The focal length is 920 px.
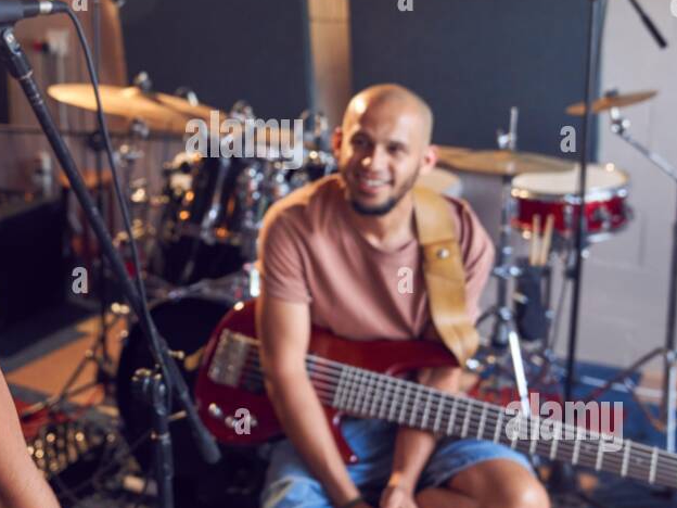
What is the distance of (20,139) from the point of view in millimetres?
5381

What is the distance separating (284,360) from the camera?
2.28 m

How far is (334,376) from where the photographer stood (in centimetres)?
231

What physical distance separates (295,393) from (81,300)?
303 centimetres

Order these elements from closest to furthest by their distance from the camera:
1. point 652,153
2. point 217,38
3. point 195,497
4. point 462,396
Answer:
point 462,396 < point 195,497 < point 652,153 < point 217,38

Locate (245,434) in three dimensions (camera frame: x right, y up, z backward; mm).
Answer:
(-245, -469, -2424)

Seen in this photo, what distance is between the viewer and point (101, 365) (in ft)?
12.6

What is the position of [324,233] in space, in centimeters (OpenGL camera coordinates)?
(-4, 5, -238)

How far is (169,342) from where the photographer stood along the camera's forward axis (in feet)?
9.83

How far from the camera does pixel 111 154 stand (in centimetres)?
146

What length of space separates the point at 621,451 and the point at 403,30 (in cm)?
251

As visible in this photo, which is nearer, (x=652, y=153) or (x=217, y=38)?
(x=652, y=153)

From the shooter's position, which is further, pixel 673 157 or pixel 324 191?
pixel 673 157

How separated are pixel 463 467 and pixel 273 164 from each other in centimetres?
138

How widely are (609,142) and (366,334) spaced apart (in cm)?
208

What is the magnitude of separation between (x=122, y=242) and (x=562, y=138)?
1946 millimetres

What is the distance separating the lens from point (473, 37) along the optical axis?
4058mm

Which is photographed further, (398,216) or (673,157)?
(673,157)

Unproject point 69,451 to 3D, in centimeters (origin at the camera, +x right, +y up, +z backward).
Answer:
(-95, -70, -322)

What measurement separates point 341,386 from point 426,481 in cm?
31

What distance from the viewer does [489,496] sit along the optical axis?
7.28ft

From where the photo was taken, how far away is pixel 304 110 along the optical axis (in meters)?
4.49

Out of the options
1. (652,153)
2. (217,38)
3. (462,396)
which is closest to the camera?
(462,396)
